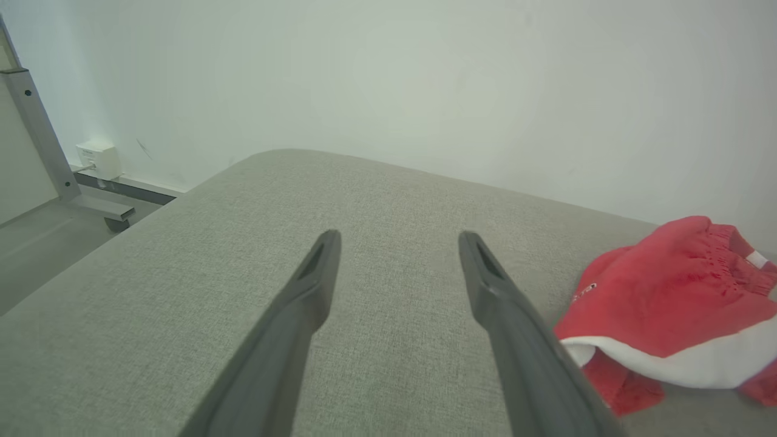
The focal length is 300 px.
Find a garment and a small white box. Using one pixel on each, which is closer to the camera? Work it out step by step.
Garment: pixel (674, 303), depth: about 22.9 cm
Small white box: pixel (98, 159), depth: about 79.7 cm
Comparison: 22.9 < 79.7
Closer to the camera: garment
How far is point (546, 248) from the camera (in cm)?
31.8
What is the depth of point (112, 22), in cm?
63.3
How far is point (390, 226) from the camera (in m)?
0.32
